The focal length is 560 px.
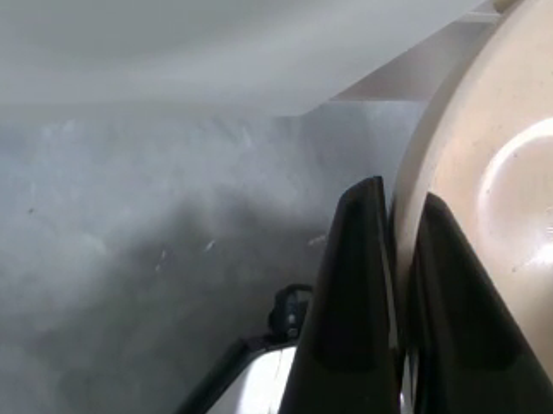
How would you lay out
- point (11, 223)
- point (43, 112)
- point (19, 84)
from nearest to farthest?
point (19, 84) → point (43, 112) → point (11, 223)

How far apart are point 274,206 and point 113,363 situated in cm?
28.9

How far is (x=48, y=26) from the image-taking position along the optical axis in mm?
298

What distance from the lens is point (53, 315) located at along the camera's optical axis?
27.92 inches

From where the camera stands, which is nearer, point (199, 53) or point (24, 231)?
point (199, 53)

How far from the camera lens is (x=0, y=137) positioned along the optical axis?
0.686 meters

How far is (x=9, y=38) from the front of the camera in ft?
1.027

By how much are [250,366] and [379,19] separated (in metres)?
0.342

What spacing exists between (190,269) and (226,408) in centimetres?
25.3

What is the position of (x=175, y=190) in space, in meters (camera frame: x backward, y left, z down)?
(-0.736, 0.127, -0.020)

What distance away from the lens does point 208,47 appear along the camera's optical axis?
35.7cm

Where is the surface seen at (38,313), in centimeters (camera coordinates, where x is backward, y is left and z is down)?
(-70.5, 28.3, 13.0)

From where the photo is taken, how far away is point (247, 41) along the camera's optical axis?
0.350 m

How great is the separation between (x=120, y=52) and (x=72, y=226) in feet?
1.317

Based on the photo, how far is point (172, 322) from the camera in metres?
0.745

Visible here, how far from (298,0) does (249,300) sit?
535 millimetres

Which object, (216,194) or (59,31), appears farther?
(216,194)

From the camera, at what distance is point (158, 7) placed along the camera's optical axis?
0.283m

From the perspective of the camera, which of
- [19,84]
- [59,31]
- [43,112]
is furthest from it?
[43,112]

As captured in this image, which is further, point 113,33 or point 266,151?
point 266,151

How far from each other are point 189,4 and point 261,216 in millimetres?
500

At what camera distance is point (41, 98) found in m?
0.474

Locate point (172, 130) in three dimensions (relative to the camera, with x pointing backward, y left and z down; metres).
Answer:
(-0.733, 0.130, -0.096)
